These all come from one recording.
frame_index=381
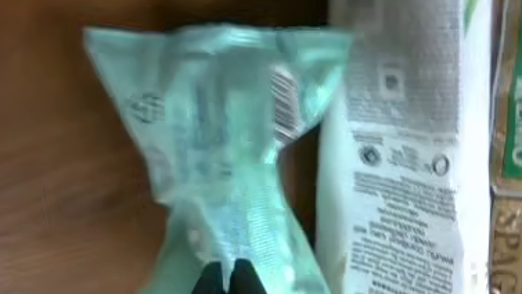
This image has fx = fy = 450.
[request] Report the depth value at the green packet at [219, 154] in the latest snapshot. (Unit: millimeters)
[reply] 132 millimeters.
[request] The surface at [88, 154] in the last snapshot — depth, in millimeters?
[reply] 171 millimeters.
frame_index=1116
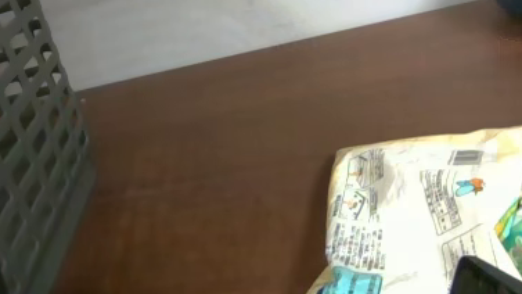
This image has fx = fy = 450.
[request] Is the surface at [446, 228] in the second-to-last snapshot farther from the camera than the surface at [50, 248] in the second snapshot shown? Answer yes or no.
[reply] No.
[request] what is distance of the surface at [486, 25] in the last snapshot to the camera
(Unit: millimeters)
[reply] 535 millimeters.
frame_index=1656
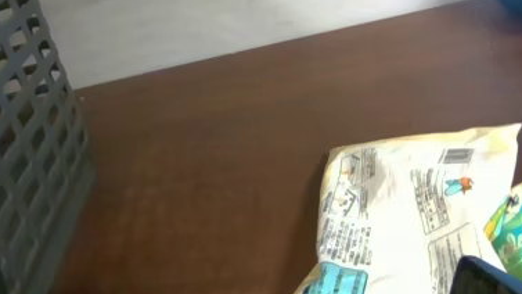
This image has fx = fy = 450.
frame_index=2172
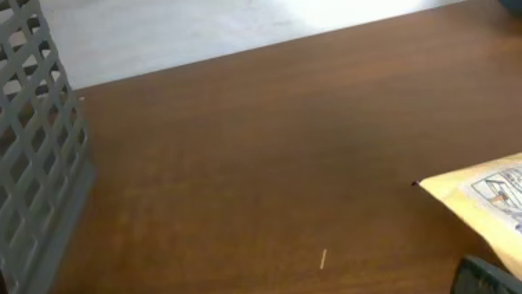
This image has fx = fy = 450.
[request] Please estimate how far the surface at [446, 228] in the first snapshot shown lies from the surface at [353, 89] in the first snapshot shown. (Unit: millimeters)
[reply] 54 millimeters.
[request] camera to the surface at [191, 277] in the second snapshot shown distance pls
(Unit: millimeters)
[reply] 342 millimeters.
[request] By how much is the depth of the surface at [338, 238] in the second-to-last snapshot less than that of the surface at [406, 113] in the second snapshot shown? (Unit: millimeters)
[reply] 158 millimeters.
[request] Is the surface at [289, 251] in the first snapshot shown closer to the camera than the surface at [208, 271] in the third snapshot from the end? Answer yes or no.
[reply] Yes.
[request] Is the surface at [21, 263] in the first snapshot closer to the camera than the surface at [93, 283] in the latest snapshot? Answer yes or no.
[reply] Yes.
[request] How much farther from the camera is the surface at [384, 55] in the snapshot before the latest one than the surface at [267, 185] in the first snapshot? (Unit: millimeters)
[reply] 383 millimeters.
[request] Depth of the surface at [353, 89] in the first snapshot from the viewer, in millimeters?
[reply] 153 millimeters.
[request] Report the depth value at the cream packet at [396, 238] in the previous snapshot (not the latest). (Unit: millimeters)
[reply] 268 millimeters.
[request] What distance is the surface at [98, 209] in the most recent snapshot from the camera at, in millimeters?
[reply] 418 millimeters.
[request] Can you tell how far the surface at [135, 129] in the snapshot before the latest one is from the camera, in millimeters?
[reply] 528 millimeters.
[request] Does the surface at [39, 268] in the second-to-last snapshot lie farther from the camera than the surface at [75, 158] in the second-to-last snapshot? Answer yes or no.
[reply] No.
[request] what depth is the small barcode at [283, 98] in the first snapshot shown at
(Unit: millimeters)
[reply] 138 millimeters.
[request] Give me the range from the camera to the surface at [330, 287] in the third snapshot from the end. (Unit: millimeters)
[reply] 246 millimeters.
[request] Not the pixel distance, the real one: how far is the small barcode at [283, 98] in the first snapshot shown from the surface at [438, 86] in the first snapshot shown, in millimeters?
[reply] 47 millimeters.
